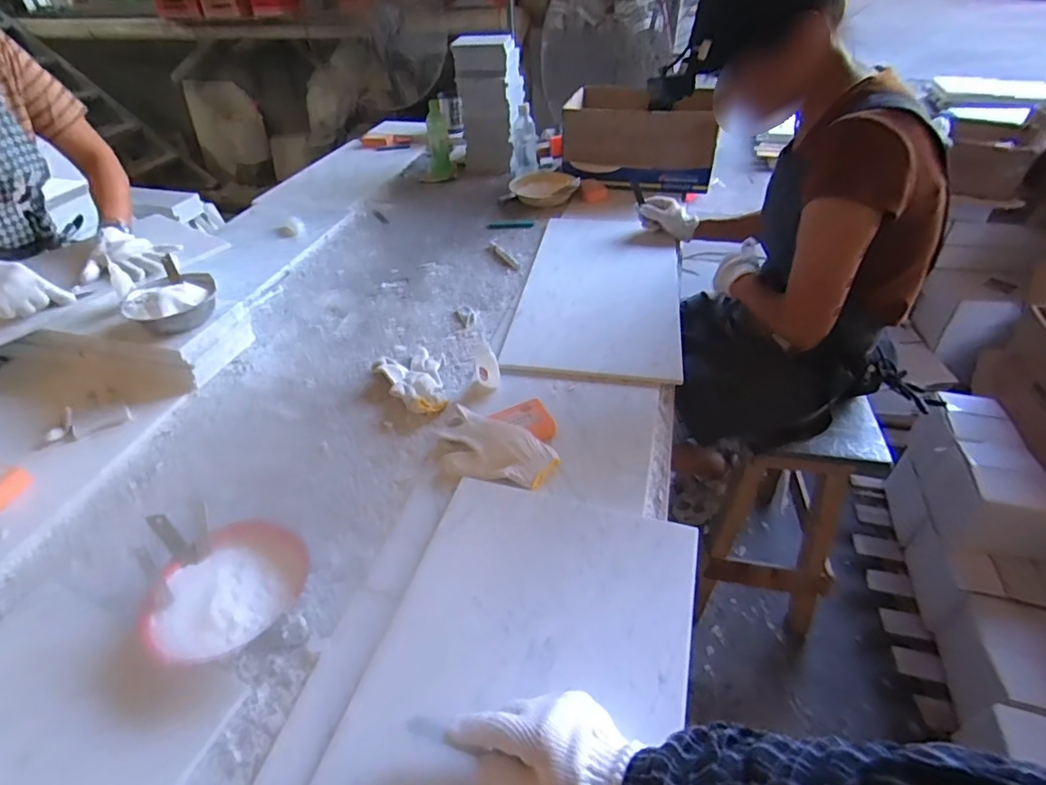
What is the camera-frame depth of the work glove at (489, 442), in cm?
76.3
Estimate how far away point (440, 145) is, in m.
1.62
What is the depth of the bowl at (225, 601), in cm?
61.0
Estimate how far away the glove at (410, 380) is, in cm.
91.0
